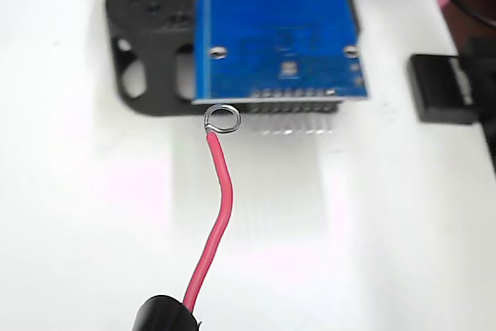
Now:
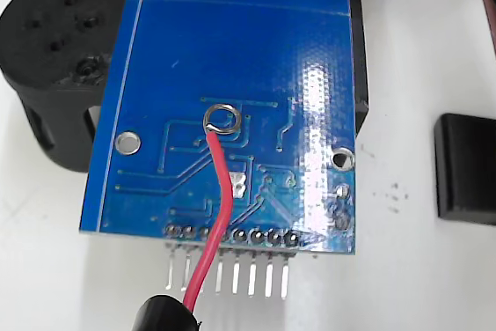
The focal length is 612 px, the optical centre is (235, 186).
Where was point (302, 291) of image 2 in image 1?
[334, 171]
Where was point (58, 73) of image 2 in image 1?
[159, 23]
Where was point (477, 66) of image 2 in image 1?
[431, 29]
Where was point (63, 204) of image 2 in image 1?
[151, 133]
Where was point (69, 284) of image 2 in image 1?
[163, 183]
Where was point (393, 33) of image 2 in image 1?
[368, 13]
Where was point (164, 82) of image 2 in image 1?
[234, 21]
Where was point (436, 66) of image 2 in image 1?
[402, 31]
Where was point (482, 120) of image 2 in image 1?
[439, 56]
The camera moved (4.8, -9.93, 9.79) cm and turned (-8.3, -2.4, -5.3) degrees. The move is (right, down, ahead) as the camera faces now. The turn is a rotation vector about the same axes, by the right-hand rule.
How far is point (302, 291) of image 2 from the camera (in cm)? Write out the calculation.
In image 1: (334, 171)
Lens distortion: small
With the camera's turn undone = (334, 171) rotated by (8.3, 2.4, 5.3) degrees = (367, 92)
Parallax in y = 92 - 291 = -199 px
Pixels from centre = 92 - 186 = -94 px
Depth = (focal length * move down - pixels from centre * move ahead) / parallax = (612 * (-9.93) - (-94) * 9.79) / (-199) = (-6077.16 - (-920.26)) / (-199) = -5156.9 / (-199) = 25.9 cm
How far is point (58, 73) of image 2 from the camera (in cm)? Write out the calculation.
In image 1: (159, 23)
Lens distortion: too large to triangulate
Estimated depth: about 21.6 cm
